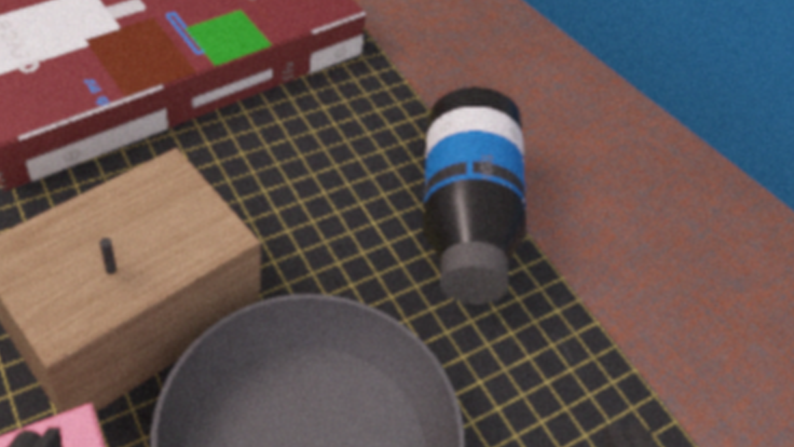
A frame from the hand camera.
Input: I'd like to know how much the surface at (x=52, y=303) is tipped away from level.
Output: approximately 0°
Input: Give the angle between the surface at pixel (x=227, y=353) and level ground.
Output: approximately 71°
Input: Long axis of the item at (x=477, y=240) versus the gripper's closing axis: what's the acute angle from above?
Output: approximately 86°
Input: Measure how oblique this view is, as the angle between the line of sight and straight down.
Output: approximately 38°
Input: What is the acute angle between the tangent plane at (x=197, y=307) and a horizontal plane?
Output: approximately 90°
